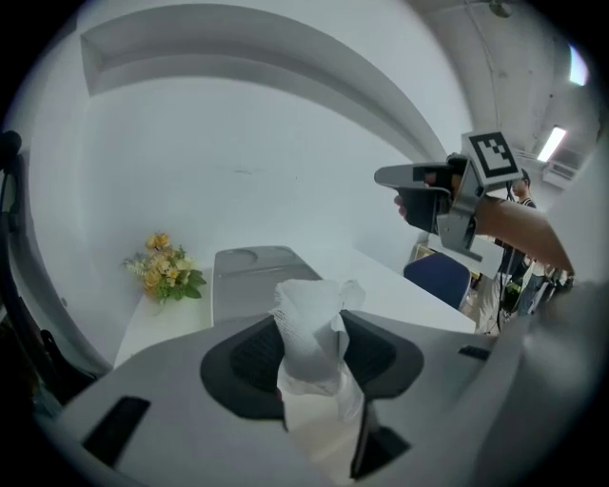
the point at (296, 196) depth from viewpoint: 48 cm.
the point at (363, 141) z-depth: 52 cm.
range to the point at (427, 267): 75 cm.
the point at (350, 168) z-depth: 54 cm.
